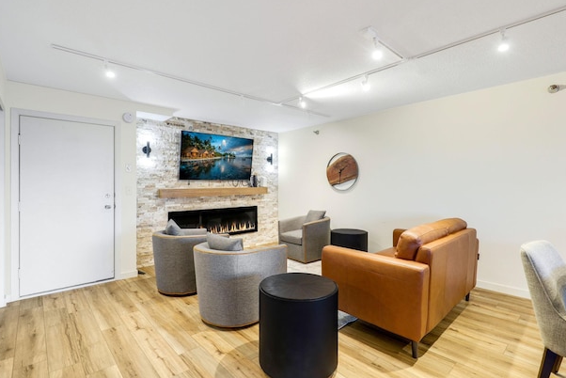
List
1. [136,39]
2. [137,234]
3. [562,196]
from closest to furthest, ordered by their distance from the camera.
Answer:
1. [136,39]
2. [562,196]
3. [137,234]

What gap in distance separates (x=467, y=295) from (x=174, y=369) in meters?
3.19

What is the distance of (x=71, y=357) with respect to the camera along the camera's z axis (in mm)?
2296

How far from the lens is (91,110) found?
3803 millimetres

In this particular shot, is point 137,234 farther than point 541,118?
Yes

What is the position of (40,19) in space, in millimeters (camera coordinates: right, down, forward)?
(-1778, -1247, 2104)

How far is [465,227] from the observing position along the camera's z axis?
315 centimetres

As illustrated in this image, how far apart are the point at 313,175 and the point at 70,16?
14.5 feet

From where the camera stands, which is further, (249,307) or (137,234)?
(137,234)

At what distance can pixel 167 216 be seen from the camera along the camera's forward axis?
5.00 m

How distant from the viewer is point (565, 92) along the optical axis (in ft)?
9.89

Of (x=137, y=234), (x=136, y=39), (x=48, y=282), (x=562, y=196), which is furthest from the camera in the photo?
(x=137, y=234)

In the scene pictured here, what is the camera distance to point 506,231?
340 centimetres

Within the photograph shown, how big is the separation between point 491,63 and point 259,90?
8.35ft

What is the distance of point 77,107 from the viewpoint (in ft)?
12.2

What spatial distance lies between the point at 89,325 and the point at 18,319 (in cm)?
84

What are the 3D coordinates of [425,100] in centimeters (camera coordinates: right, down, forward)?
(205, -127, 401)

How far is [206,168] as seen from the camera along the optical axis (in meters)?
5.47

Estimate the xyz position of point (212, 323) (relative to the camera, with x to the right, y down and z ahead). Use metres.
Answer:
(-0.67, 1.30, 2.73)

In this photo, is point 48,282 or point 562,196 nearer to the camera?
point 562,196

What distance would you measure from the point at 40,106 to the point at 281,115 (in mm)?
3268

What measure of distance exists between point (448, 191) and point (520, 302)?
1.50 m

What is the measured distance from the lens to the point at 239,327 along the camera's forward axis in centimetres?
272
